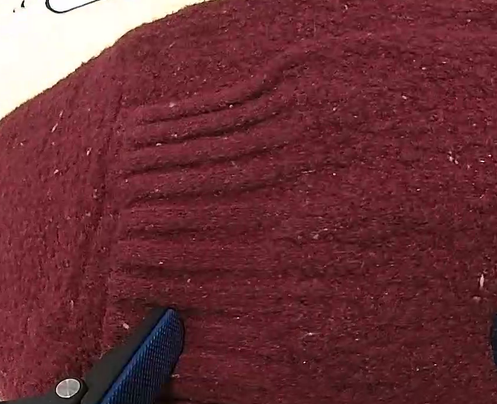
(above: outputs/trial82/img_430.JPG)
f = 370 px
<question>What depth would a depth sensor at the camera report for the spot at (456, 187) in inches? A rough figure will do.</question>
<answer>I'd estimate 4 inches.</answer>
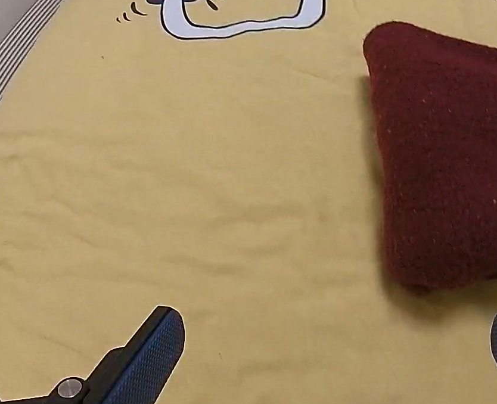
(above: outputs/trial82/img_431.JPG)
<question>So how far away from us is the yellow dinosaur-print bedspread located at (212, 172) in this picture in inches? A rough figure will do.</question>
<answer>It's roughly 13 inches from the lens.</answer>
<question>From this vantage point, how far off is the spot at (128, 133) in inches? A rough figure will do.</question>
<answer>15 inches, roughly.</answer>
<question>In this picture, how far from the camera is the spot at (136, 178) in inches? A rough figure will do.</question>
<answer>Close to 14 inches.</answer>
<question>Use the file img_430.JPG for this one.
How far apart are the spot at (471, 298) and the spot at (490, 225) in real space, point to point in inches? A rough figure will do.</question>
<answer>~1 inch</answer>
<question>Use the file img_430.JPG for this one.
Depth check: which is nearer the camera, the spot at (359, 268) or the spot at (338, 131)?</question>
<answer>The spot at (359, 268) is closest.</answer>
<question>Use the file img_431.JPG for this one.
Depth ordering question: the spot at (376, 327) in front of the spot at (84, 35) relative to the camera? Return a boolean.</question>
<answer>True</answer>
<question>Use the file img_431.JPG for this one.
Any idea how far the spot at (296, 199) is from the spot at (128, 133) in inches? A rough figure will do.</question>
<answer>I'd say 8 inches.</answer>
